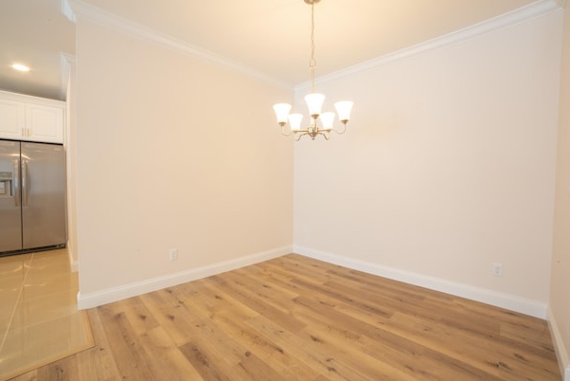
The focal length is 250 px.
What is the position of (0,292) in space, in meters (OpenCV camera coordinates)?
(-3.08, 1.10, 2.67)

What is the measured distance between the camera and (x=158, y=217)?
9.12 feet

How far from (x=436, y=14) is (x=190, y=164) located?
2966mm

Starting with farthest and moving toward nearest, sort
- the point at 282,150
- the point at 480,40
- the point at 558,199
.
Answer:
the point at 282,150 > the point at 480,40 > the point at 558,199

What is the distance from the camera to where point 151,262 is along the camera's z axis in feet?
9.00

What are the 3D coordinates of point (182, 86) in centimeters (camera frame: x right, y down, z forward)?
(-121, -121, 291)

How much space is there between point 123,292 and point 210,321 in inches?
42.9

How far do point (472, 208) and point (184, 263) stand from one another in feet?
10.6

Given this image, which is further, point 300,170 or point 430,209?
point 300,170

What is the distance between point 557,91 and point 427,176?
1.21 meters

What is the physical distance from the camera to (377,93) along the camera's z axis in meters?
3.23

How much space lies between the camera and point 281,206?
4.11m

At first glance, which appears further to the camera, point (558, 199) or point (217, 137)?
point (217, 137)

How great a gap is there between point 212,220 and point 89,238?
1.27 meters

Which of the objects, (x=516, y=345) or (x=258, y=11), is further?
(x=258, y=11)

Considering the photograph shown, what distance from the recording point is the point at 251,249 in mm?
3689

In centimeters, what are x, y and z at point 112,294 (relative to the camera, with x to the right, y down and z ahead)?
(-173, 104, 248)

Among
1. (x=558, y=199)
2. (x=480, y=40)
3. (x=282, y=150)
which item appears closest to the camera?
(x=558, y=199)

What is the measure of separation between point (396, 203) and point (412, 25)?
1906mm

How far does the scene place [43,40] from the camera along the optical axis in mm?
2752

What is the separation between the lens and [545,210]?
221 centimetres

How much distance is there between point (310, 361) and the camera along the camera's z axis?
1.69m

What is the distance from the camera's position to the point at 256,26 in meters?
2.54
